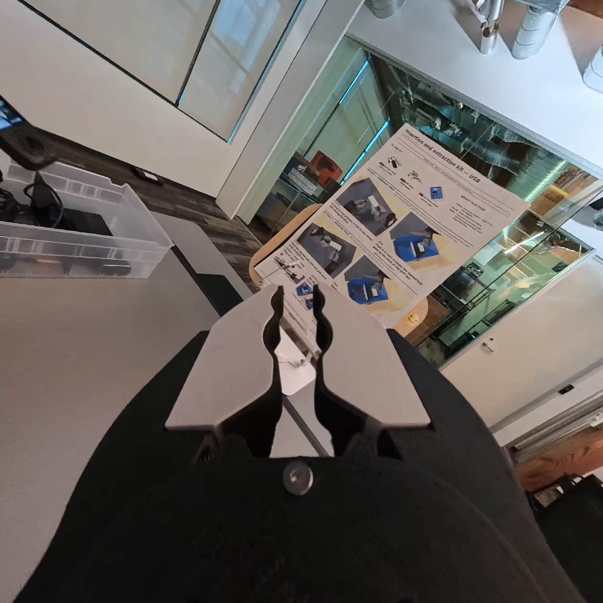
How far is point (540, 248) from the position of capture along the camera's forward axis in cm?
364.1

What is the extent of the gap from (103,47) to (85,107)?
0.457 meters

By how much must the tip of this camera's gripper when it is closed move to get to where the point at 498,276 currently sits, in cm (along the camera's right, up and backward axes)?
(375.4, 47.3, -466.5)

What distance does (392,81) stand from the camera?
3962 millimetres

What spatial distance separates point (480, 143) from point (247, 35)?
10.512ft

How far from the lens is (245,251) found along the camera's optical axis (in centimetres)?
296.7

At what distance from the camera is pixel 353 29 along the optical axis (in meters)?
2.681

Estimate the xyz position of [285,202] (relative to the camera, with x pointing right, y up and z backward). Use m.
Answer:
(-0.240, 1.498, -3.836)

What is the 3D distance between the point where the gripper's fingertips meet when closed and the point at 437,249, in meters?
0.410

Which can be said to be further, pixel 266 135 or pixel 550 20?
pixel 266 135

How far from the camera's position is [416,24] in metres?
2.406

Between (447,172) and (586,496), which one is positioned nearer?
(447,172)

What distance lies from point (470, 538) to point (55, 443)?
38.6cm

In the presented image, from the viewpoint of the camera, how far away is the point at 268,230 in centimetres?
421.3

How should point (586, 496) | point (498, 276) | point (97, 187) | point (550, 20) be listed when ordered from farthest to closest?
point (498, 276) > point (550, 20) > point (586, 496) > point (97, 187)

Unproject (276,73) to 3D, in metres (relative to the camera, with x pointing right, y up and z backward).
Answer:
(-0.289, 2.607, -2.891)

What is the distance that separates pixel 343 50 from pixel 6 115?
3.785 m

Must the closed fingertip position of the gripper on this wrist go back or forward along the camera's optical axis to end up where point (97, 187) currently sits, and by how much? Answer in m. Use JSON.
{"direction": "forward", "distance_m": 0.377}

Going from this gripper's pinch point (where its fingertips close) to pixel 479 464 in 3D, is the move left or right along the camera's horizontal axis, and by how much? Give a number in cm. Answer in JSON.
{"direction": "right", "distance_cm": 4.0}

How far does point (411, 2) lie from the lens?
7.925 ft

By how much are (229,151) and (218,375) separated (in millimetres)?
3783

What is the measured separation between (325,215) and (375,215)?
10.4cm

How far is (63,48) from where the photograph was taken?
1.818 meters

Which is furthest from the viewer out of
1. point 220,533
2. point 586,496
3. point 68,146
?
point 68,146

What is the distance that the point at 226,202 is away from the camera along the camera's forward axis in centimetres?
349.7

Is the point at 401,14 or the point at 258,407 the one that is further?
the point at 401,14

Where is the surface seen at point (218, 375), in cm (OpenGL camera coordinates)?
(-2.5, -2.3, -7.7)
